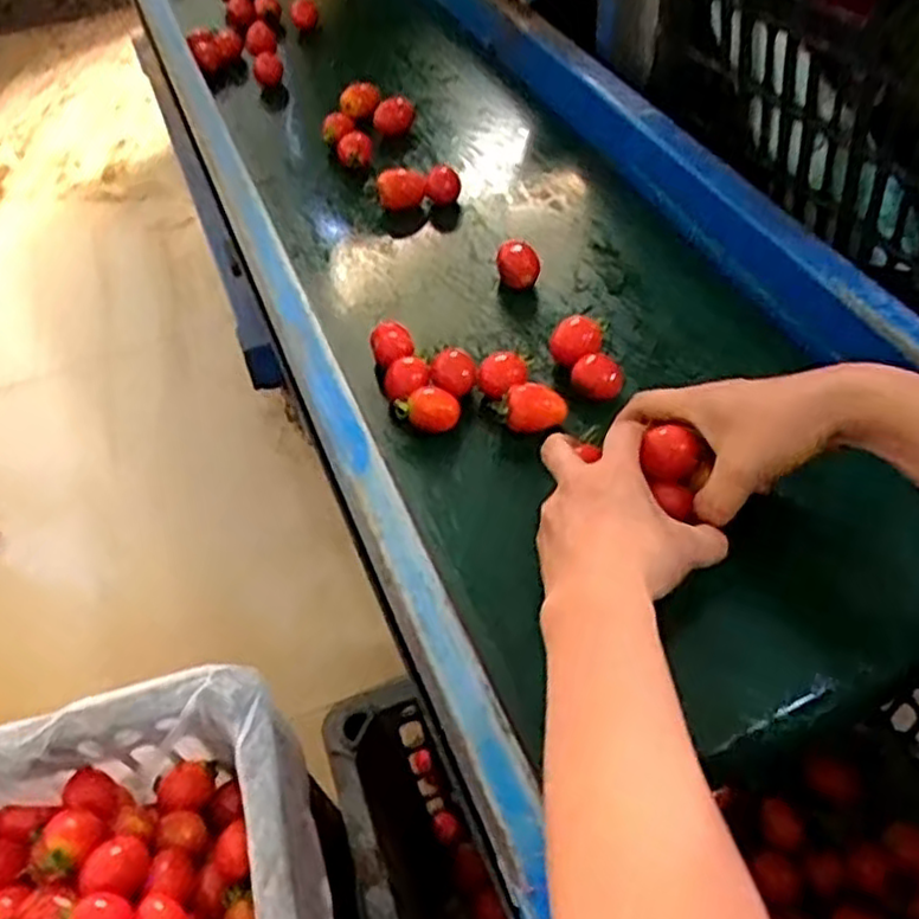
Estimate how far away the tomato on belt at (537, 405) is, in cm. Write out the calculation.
Edge pixels: (506, 408), (568, 408)
Real span ≈ 4.2 cm
Span in the image = 568 - 506 = 62 px
Focal length ≈ 810 px
Distance from the camera = focal length · real span / span in the image = 810 · 4.2 / 62 = 54.9 cm
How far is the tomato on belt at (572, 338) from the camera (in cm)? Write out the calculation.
Edge pixels: (550, 353), (600, 324)
Real span ≈ 4.2 cm
Span in the image = √((600 - 550)² + (353 - 324)²) = 58 px
Distance from the camera = focal length · real span / span in the image = 810 · 4.2 / 58 = 58.7 cm
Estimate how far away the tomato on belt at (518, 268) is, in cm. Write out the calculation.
Edge pixels: (518, 240), (518, 292)
Real span ≈ 4.1 cm
Span in the image = 292 - 240 = 52 px
Distance from the camera = focal length · real span / span in the image = 810 · 4.1 / 52 = 63.9 cm
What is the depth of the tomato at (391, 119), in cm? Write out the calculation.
Edge pixels: (373, 116), (415, 116)
Real span ≈ 4.1 cm
Span in the image = 415 - 373 = 42 px
Distance from the camera = focal length · real span / span in the image = 810 · 4.1 / 42 = 79.1 cm
